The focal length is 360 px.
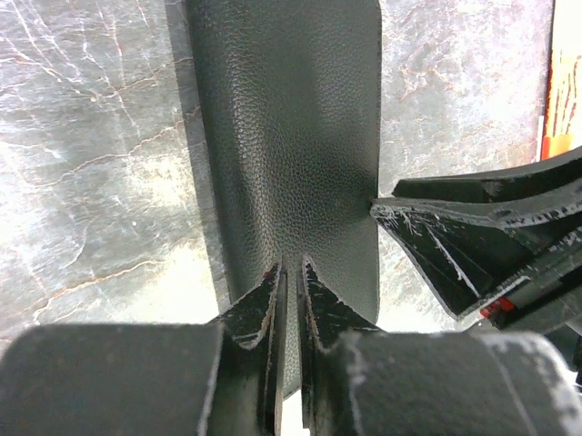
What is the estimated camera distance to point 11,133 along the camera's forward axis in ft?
0.427

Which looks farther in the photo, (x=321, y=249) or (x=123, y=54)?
(x=321, y=249)

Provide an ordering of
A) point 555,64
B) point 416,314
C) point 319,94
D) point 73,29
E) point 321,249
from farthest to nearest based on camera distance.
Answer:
point 555,64 → point 416,314 → point 321,249 → point 319,94 → point 73,29

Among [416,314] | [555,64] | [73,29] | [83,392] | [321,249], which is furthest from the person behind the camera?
[555,64]

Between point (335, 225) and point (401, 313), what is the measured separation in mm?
138

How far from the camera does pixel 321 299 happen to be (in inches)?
3.89

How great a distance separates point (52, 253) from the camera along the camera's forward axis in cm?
14.4

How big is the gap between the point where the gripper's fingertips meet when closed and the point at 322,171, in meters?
0.063

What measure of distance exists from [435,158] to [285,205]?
16.7 cm

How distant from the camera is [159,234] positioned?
0.553ft

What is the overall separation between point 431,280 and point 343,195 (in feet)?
0.223

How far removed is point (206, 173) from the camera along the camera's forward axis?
177 mm

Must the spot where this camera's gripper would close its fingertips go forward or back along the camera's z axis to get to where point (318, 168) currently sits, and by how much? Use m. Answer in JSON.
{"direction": "forward", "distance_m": 0.039}

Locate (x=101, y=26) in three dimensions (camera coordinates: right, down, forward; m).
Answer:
(-0.078, -0.077, 0.141)

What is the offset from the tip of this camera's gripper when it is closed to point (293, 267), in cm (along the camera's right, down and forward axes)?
(0.0, 0.7, 4.2)

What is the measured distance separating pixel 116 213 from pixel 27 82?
2.29 inches

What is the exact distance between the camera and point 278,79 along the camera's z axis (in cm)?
16.6

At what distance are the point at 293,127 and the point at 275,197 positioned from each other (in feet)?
0.117

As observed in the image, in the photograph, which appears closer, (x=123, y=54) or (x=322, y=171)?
(x=123, y=54)

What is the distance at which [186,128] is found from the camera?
168 mm

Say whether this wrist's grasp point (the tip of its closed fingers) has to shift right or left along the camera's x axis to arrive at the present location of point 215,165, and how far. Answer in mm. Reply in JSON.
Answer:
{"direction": "left", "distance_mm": 36}

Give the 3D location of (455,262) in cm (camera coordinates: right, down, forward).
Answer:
(8.1, 2.2, 18.2)

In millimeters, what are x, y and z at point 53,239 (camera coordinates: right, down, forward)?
(-99, 8, 143)

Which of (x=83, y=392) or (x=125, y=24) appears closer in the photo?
(x=83, y=392)

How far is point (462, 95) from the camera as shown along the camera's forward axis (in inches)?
11.73

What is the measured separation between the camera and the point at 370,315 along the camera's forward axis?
0.789 feet
